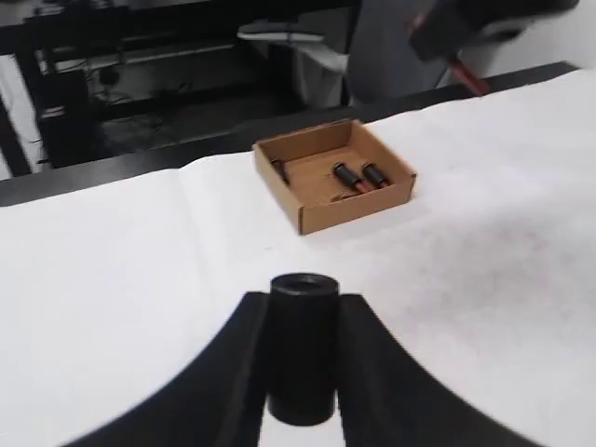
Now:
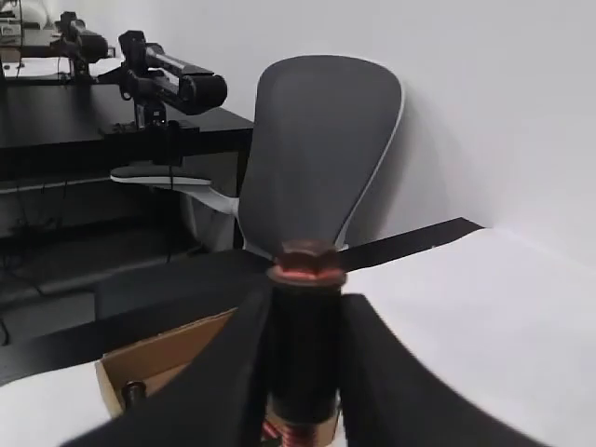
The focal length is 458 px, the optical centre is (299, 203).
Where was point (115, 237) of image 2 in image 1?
[236, 100]
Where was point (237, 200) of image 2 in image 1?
[346, 57]
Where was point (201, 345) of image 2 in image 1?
[322, 143]
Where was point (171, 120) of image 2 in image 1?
out of view
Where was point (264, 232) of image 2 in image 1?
[371, 86]
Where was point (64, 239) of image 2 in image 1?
[195, 102]
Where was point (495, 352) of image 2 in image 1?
[562, 160]
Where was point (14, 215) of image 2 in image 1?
[153, 80]
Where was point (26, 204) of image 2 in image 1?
[161, 71]
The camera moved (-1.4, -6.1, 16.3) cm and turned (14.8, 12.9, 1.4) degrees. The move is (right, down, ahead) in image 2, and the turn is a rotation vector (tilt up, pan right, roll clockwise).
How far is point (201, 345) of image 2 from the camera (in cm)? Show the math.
In image 1: (322, 143)
Lens distortion: small
With the camera's turn undone = (322, 143) rotated by (-14.8, -12.9, -1.4) degrees = (217, 263)
Parallax in y = 263 - 345 = -82 px
Pixels from centre = 263 - 203 = 60 px
Depth = (focal length * move down - pixels from centre * move ahead) / parallax = (458 * (-6.1) - 60 * 16.3) / (-82) = (-2793.8 - 978) / (-82) = -3771.8 / (-82) = 46.0 cm
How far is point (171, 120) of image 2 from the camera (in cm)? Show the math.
In image 1: out of view, so can't triangulate
Depth: about 129.1 cm
